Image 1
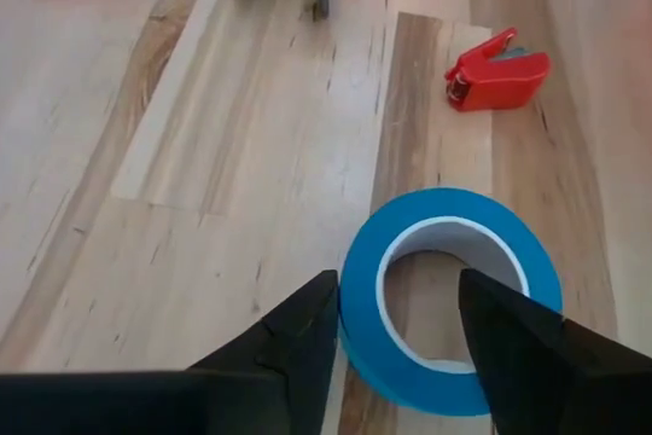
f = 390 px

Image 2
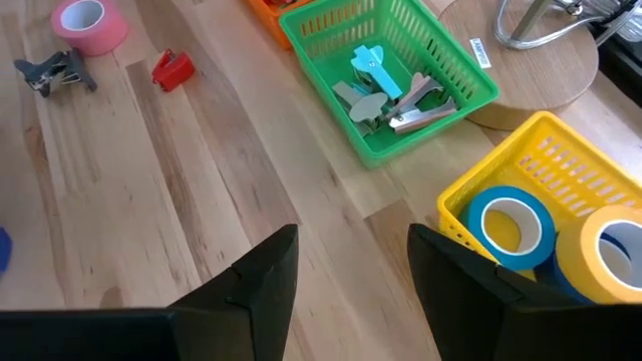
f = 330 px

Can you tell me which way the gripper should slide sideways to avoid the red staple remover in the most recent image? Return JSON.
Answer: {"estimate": "right"}
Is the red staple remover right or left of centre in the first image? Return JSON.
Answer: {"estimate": "right"}
